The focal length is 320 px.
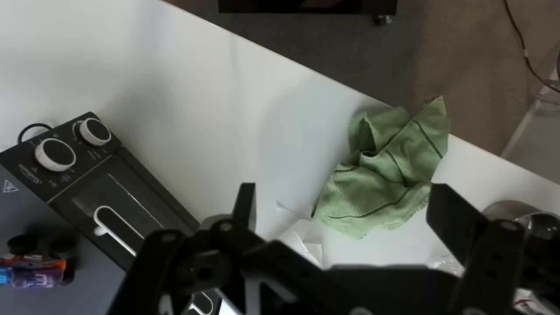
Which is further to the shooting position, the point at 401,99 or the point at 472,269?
the point at 401,99

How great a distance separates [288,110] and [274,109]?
2.5cm

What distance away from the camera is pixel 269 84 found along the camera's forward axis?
0.552 meters

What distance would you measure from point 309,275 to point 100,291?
1.415 ft

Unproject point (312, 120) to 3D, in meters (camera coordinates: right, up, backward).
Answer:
(0.054, 0.069, -0.576)

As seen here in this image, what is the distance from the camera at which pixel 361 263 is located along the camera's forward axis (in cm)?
69.0

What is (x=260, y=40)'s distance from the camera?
4.165 feet

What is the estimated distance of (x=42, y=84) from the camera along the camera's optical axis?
0.526 m

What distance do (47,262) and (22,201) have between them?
0.075m

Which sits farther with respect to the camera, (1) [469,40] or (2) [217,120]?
(1) [469,40]

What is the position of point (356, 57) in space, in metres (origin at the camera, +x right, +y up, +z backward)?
(0.303, 0.417, -1.312)

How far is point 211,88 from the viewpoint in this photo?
547 mm

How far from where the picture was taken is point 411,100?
1.380m

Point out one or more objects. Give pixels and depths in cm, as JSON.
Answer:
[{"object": "toy car", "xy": [37, 272], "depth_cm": 35.4}]

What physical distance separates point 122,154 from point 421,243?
60.6 cm

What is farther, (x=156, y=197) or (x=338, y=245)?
(x=338, y=245)

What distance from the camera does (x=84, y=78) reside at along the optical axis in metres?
0.527

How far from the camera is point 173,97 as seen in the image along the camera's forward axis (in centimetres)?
54.7
